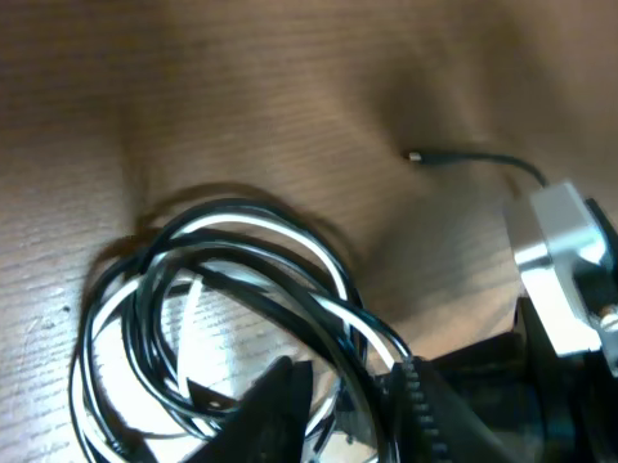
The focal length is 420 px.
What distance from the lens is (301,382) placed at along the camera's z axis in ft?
0.309

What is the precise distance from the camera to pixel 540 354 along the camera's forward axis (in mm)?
145

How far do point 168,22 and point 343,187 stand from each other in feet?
0.321

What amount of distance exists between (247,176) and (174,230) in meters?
0.037

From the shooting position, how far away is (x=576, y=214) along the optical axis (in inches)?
4.24

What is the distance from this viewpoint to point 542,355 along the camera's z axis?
0.474ft

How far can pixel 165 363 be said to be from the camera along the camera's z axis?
175 millimetres

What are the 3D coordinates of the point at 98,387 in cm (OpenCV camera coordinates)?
(-8.1, 6.1, 17.0)

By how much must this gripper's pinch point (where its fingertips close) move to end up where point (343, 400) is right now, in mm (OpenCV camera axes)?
(6, 36, 77)

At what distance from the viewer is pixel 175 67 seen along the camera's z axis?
163 millimetres

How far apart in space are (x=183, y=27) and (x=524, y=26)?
0.195 meters

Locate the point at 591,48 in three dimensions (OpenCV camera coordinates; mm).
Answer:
(192, -125, 264)

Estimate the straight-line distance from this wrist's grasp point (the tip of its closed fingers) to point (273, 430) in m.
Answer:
0.029

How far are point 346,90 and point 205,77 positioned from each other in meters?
0.064

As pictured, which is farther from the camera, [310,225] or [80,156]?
[310,225]

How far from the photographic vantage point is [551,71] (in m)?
0.251

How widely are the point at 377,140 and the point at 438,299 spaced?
101 mm

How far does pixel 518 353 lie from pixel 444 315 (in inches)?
3.72

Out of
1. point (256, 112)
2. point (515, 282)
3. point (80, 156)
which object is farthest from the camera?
point (515, 282)

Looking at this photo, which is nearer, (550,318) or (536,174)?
(550,318)

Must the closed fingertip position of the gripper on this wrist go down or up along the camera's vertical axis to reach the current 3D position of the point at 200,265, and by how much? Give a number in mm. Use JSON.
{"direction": "up", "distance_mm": 20}

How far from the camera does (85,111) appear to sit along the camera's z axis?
0.154m

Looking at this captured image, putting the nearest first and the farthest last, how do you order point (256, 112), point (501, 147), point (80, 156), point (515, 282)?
point (80, 156), point (256, 112), point (501, 147), point (515, 282)

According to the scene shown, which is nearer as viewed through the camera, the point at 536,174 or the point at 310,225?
the point at 310,225

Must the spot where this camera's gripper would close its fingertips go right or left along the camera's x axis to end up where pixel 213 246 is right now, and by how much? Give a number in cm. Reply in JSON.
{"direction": "left", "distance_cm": 4.8}

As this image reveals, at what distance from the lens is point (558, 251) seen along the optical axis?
10.1cm

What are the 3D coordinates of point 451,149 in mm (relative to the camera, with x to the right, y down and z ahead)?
(79, -45, 226)
